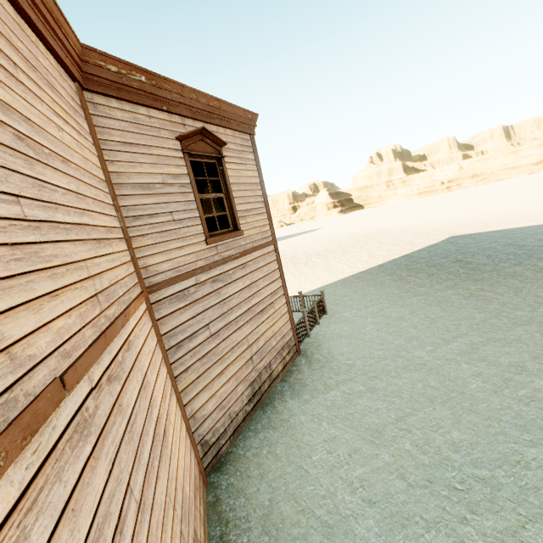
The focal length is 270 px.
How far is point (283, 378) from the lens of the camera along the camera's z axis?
7.53 m

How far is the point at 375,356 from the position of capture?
760cm

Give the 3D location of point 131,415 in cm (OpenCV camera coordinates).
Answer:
(-130, 133, 251)

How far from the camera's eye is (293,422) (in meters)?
5.90

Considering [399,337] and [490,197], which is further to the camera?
[490,197]

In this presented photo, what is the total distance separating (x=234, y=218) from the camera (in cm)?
641

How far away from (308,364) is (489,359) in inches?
174

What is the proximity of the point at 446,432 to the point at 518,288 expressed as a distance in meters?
7.93

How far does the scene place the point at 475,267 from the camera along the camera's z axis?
12.8 metres

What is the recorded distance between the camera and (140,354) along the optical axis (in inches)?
128

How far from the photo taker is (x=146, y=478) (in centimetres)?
247

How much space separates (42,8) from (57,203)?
221cm

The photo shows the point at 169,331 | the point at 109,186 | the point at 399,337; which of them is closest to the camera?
the point at 109,186

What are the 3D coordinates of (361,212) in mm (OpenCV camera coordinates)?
(26231, -17280, 79562)

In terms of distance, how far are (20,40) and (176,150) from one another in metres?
2.77

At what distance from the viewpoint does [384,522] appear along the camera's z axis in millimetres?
3744

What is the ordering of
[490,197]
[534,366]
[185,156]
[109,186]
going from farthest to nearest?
[490,197] → [534,366] → [185,156] → [109,186]

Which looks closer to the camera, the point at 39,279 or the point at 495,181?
the point at 39,279

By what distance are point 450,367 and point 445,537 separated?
151 inches

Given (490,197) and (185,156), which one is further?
(490,197)

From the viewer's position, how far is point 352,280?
1520cm

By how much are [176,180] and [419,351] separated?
7.34 m

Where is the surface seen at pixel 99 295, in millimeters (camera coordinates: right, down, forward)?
(-1608, 226, 2541)
